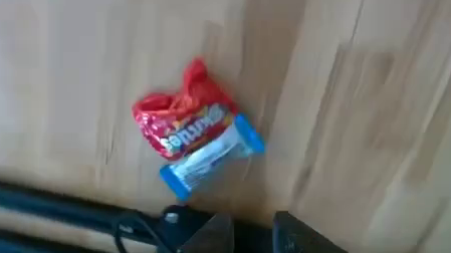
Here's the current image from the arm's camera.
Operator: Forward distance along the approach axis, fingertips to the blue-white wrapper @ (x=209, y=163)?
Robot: 15.2 centimeters from the fingertips.
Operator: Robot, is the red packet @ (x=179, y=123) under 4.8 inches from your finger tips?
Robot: Nope
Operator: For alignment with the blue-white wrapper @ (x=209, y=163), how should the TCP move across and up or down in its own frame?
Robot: Shift 2.4 centimeters left and 2.8 centimeters down.
